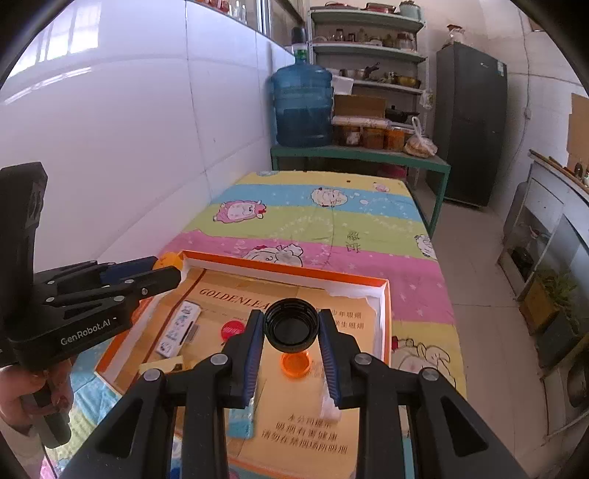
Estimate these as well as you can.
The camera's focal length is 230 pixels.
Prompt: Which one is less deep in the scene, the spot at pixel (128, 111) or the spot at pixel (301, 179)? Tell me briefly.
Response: That's the spot at pixel (128, 111).

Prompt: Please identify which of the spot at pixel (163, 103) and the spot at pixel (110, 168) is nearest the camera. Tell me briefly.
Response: Pretty sure it's the spot at pixel (110, 168).

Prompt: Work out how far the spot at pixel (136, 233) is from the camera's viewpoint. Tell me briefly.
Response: The spot at pixel (136, 233) sits about 328 millimetres away.

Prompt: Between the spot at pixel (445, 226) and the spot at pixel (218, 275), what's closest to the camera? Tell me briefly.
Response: The spot at pixel (218, 275) is in front.

